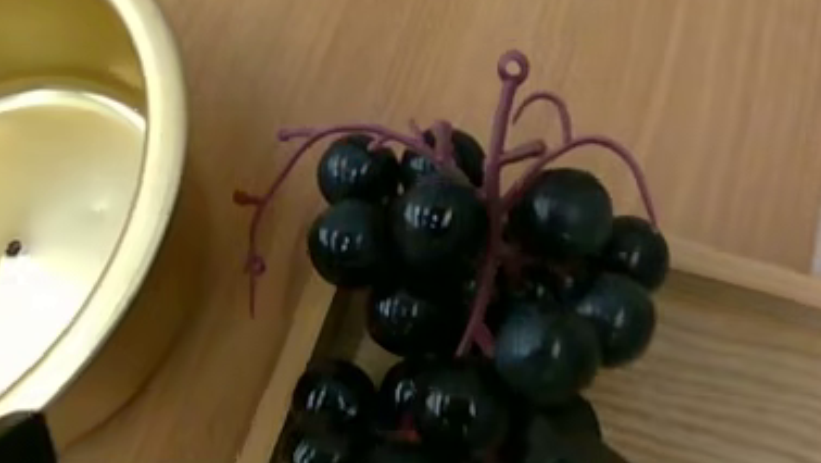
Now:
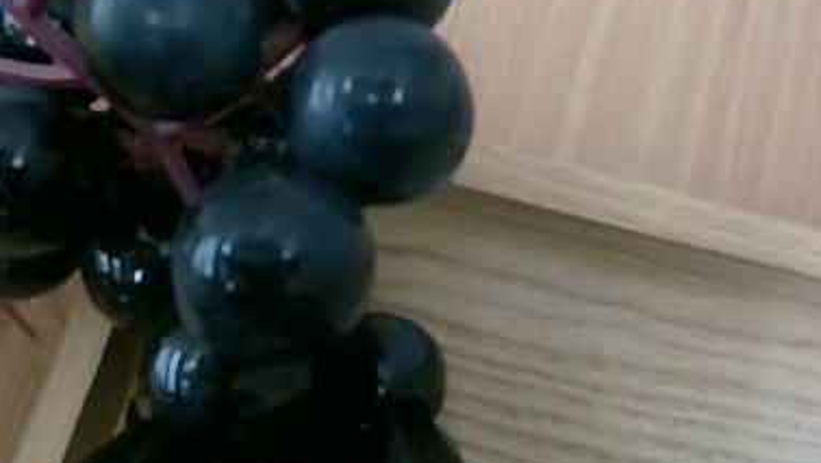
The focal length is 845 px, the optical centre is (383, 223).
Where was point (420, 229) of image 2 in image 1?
hidden
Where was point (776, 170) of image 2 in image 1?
[768, 235]
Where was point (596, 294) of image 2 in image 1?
hidden
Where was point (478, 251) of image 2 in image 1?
hidden
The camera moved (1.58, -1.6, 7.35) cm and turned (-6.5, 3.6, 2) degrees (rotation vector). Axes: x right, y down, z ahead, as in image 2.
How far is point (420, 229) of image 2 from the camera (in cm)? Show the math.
Match in image 1: hidden, so can't triangulate
Depth by eye ≈ 14.6 cm
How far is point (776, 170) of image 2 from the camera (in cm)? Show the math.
Match in image 1: (768, 235)
Lens distortion: small
Without the rotation = (768, 235) rotated by (6.5, -3.6, -2) degrees = (706, 127)
Shift in x = 706 − 776 = -70 px
Pixels from centre = 706 − 383 = 323 px
Depth = (focal length × move right − pixels from centre × move ahead) ÷ shift = (845 × 1.58 − 323 × 7.35) ÷ (-70) = (1335.1 − 2374.05) ÷ (-70) = -1038.95 ÷ (-70) = 14.8 cm
